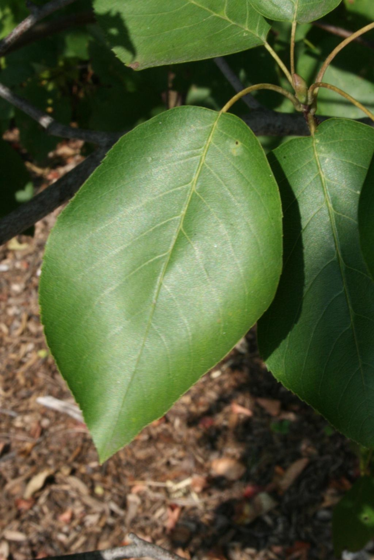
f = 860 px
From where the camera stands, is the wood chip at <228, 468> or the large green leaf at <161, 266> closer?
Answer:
large green leaf
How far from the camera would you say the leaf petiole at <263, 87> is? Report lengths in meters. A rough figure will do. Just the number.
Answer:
0.29
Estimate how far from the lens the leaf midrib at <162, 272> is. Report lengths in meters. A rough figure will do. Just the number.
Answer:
0.27
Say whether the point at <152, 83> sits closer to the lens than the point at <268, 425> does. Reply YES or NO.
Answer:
YES.
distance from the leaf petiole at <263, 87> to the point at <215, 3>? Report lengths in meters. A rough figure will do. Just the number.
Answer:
0.04
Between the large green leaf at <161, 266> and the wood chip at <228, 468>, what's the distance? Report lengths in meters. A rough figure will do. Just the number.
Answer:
0.40
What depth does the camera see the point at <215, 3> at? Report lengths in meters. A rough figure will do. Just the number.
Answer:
0.30
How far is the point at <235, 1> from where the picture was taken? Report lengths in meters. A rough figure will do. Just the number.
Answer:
0.30
